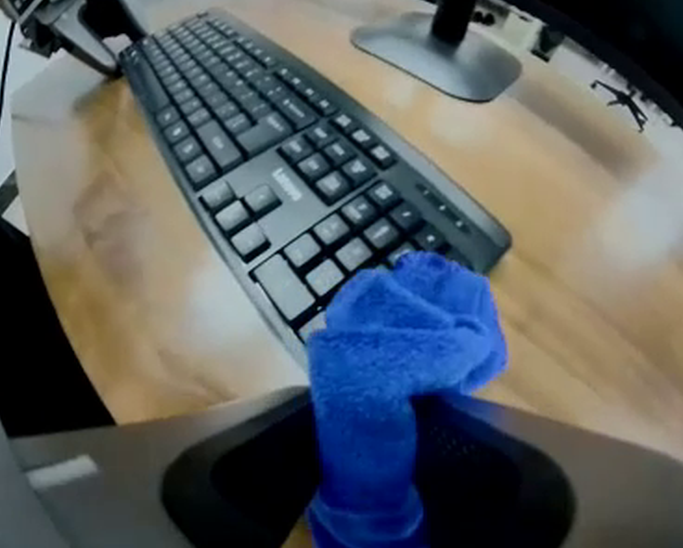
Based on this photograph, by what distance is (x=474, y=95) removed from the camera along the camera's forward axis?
0.232 meters

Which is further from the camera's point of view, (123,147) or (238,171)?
(123,147)

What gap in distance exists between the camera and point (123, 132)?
0.668 ft

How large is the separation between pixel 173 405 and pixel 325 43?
0.359m

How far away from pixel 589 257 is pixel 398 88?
0.750 feet

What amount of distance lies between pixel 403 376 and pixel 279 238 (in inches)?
4.03

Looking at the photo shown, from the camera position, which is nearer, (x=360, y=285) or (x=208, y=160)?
(x=360, y=285)

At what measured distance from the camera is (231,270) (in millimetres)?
155

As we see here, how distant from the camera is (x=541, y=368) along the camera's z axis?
14.3 centimetres

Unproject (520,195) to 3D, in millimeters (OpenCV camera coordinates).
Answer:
(141, -61, 190)

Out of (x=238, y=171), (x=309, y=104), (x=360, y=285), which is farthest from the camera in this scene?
(x=309, y=104)

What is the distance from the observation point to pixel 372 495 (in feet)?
0.261

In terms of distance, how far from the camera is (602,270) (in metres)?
0.169

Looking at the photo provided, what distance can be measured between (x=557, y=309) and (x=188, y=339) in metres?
0.230

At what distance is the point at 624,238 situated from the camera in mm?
181

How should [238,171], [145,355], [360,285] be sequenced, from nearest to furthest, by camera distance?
[360,285] → [145,355] → [238,171]

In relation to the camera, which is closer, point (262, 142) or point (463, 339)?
point (463, 339)

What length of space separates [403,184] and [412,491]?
161 millimetres

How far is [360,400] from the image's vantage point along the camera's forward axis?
0.079m

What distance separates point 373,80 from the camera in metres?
0.235

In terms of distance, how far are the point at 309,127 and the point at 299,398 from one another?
0.175m

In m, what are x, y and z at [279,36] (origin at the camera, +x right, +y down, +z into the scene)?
(-0.081, -0.278, 0.266)

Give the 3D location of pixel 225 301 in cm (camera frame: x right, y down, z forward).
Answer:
(-6.5, 1.6, 15.4)
